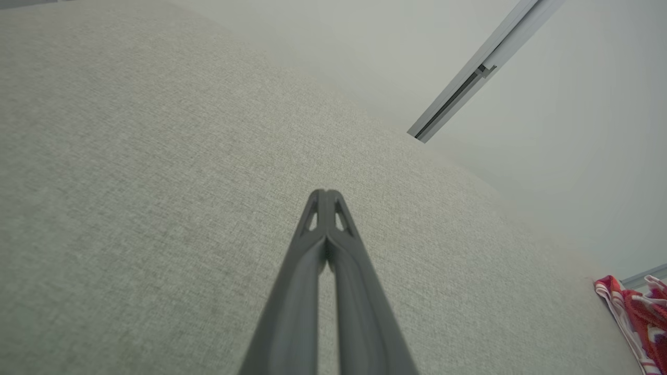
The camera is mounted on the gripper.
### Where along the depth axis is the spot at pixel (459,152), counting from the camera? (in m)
Estimated at 0.755 m.

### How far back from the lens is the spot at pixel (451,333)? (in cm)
The depth is 19.3 cm.

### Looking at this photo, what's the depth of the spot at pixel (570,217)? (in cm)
Its depth is about 80.4 cm.

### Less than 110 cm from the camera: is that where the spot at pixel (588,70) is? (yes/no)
Yes

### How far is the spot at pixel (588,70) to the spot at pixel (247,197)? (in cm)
~80.5 cm

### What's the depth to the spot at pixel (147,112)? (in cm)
I'd say 19.6 cm.

